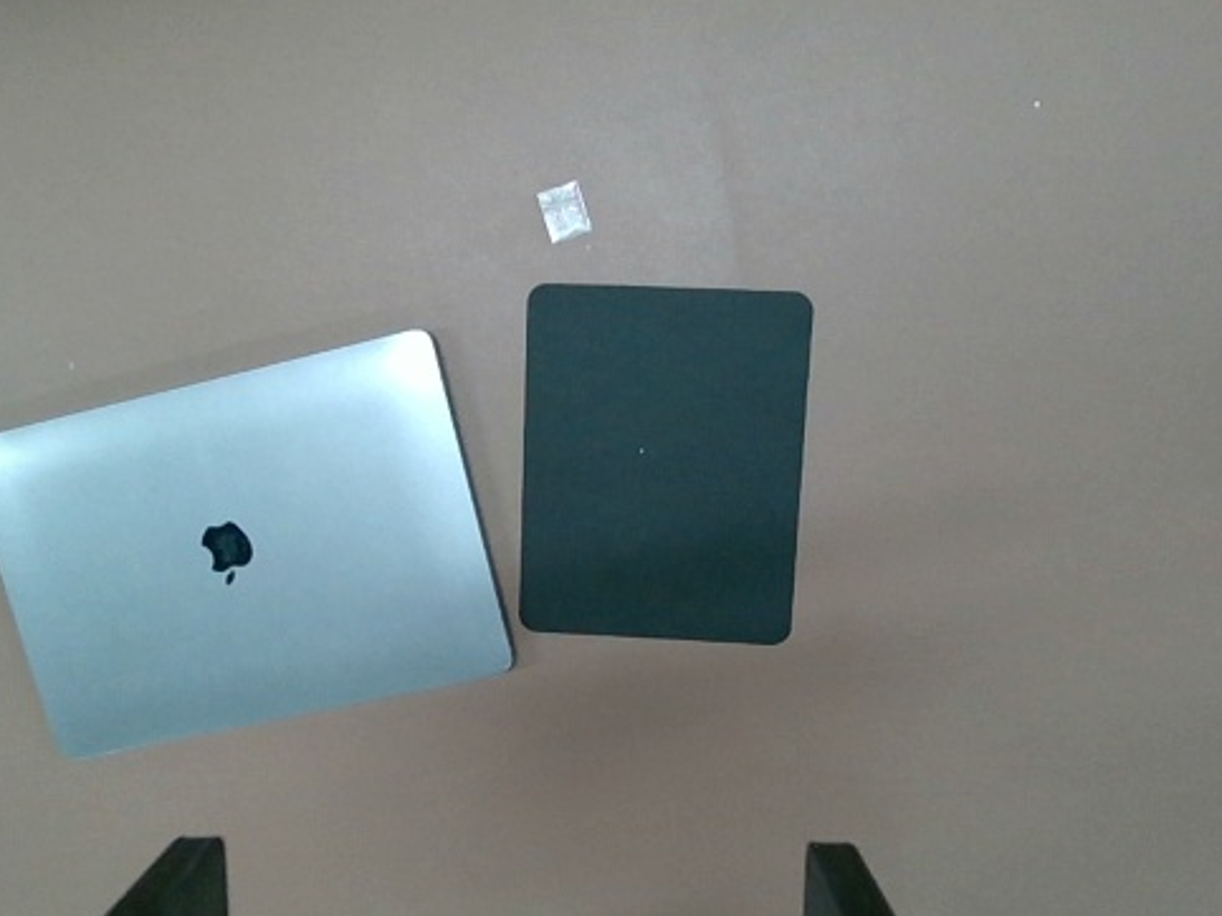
Query: Set the gripper width for the laptop: how wide is it?
Result: 208 millimetres
Query: Need the laptop's length.
Result: 301 millimetres
Query: What's the z-distance of the laptop from the camera?
Result: 589 millimetres
